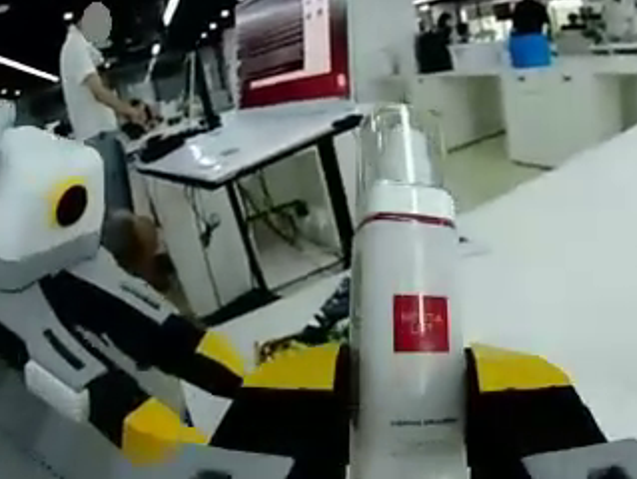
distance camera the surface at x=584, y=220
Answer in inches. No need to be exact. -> 19 in
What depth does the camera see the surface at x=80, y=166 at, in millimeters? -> 173 mm
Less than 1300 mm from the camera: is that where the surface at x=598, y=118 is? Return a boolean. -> false
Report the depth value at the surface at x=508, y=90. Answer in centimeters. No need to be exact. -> 266 cm
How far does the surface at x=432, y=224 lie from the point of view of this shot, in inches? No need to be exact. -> 5 in
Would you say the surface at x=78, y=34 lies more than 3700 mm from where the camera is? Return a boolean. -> false
